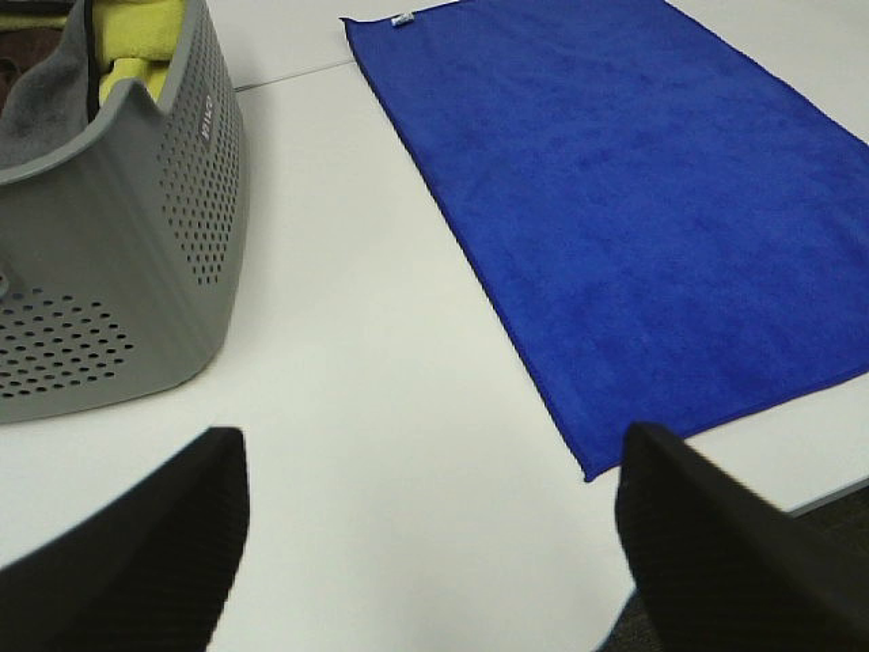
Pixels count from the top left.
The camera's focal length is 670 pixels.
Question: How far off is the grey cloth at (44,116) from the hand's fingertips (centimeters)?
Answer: Approx. 44.8 centimetres

